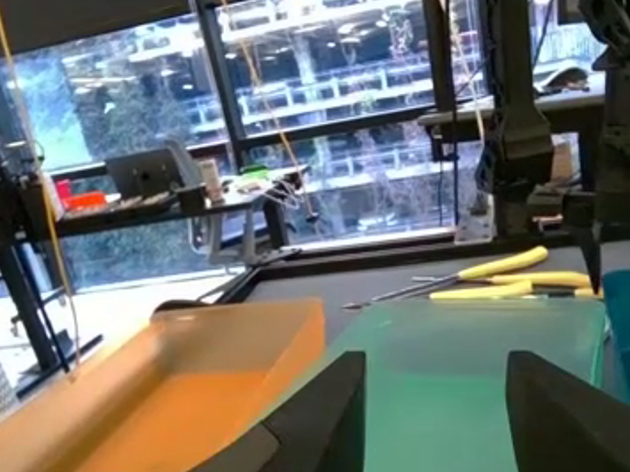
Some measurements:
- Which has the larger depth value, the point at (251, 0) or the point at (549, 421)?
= point at (251, 0)
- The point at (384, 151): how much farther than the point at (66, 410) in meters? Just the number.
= 2.82
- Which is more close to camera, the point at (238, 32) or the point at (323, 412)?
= point at (323, 412)
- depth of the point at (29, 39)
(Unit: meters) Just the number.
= 3.46
